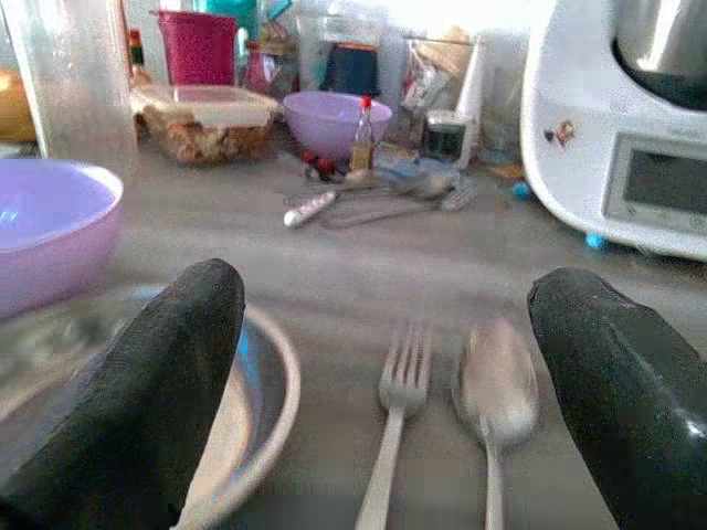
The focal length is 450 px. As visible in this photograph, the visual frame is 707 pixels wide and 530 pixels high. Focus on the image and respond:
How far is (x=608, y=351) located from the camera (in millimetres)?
69

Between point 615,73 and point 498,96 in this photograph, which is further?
point 498,96

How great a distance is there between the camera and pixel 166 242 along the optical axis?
1.090 feet

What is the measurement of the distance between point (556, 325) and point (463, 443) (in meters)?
0.126

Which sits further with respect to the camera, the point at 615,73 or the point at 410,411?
the point at 615,73

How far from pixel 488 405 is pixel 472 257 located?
0.549 ft

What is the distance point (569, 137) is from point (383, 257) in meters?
0.214

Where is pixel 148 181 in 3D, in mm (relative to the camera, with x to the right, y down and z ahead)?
(-203, -75, 442)

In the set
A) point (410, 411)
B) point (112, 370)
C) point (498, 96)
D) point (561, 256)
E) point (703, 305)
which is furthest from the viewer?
point (498, 96)

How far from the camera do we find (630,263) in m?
0.380

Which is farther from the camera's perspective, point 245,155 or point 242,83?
point 242,83

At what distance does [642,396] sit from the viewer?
6.2 centimetres

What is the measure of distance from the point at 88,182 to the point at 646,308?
298 mm

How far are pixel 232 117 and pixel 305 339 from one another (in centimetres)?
32.0

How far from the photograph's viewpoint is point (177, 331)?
0.068 meters

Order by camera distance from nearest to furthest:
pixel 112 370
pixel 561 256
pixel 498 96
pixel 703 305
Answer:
1. pixel 112 370
2. pixel 703 305
3. pixel 561 256
4. pixel 498 96

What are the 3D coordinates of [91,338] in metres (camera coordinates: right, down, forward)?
(-0.123, 0.038, 0.209)

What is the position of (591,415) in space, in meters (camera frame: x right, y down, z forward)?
(0.040, 0.026, 0.074)

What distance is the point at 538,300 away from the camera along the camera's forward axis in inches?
3.76

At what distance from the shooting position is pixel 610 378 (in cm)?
6.9

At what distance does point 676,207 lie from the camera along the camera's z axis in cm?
37.1

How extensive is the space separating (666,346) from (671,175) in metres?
0.393

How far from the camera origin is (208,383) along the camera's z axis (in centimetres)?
7.7
